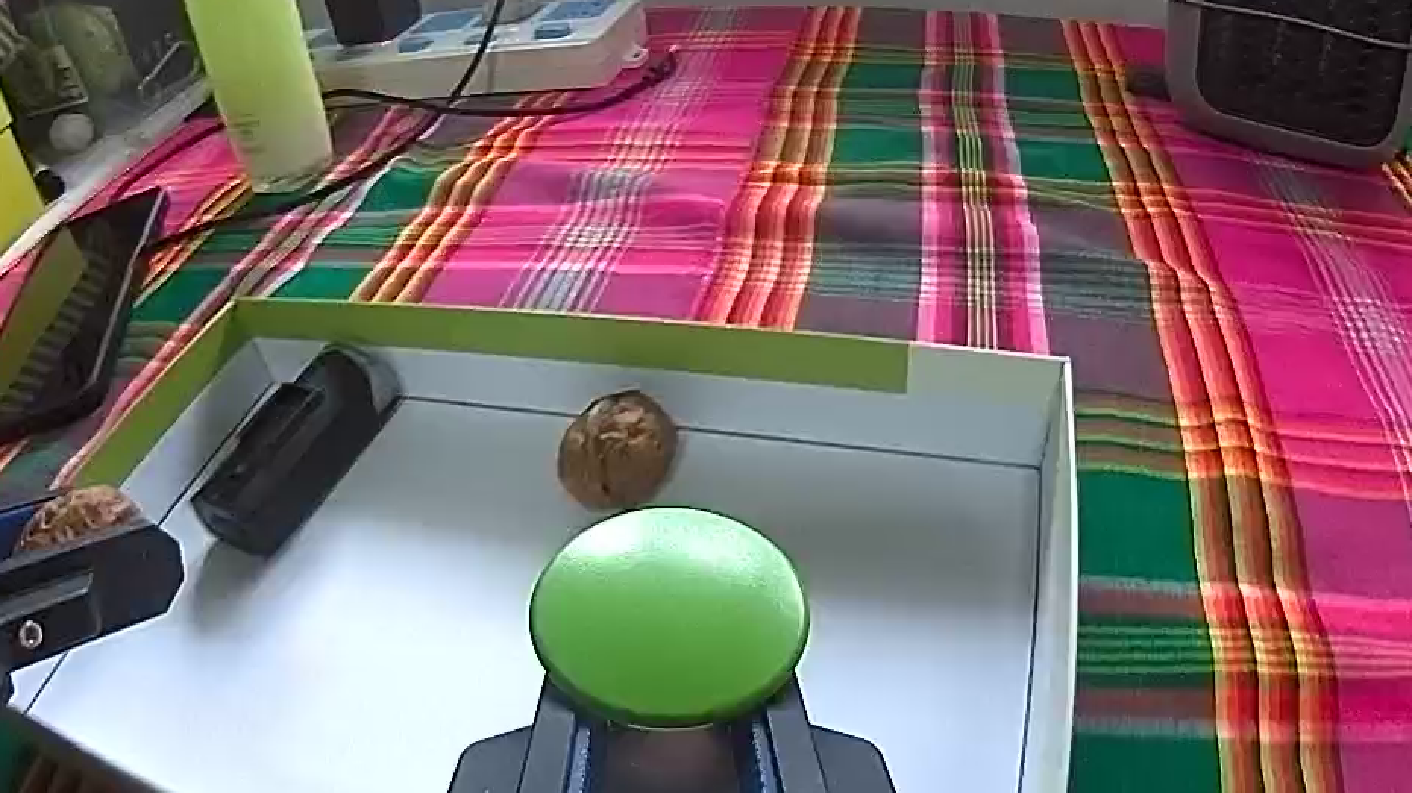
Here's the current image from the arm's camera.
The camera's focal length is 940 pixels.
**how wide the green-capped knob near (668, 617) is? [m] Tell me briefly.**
The estimated width of the green-capped knob near (668, 617) is 0.033m.

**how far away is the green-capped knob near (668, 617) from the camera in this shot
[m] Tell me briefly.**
In camera coordinates, the green-capped knob near (668, 617) has a depth of 0.109m.

